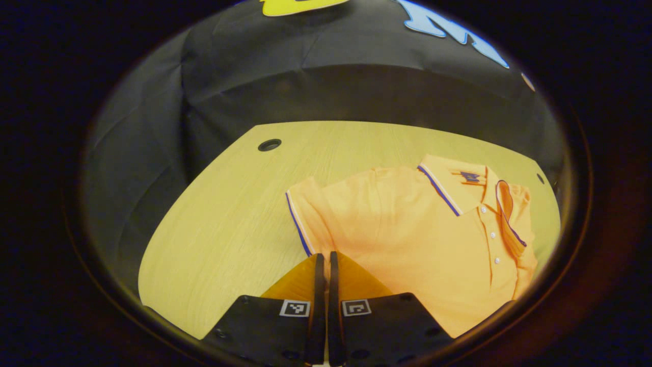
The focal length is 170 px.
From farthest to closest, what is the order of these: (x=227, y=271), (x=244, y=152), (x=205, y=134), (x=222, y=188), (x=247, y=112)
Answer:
1. (x=205, y=134)
2. (x=247, y=112)
3. (x=244, y=152)
4. (x=222, y=188)
5. (x=227, y=271)

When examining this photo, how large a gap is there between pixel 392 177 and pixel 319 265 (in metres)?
0.184

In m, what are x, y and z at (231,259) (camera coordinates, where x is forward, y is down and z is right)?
(0.162, 0.103, -0.122)

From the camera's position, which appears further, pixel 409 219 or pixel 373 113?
pixel 373 113

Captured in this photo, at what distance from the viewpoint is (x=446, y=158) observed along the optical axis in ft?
0.819

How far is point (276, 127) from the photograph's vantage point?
46.1 centimetres

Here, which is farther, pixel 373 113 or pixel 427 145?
pixel 373 113

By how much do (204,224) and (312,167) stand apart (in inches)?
8.68

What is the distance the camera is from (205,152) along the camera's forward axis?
0.648 m

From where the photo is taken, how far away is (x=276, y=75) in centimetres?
36.1

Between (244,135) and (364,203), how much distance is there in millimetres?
448

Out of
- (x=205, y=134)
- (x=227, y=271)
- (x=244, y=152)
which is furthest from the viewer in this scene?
(x=205, y=134)

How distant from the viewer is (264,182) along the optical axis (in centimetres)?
26.6

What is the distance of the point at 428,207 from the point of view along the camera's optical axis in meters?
0.188

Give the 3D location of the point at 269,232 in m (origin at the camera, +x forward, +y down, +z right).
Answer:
(0.192, 0.065, -0.073)

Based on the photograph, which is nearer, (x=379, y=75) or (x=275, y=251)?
(x=275, y=251)

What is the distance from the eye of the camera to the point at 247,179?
27.8 cm

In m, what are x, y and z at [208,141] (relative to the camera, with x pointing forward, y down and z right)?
(0.607, -0.250, -0.572)

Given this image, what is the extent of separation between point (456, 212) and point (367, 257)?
0.152m

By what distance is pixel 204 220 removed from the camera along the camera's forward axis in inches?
8.28

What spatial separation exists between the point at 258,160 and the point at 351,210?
237 mm

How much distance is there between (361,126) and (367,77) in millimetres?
158

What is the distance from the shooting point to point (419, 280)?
12.1cm
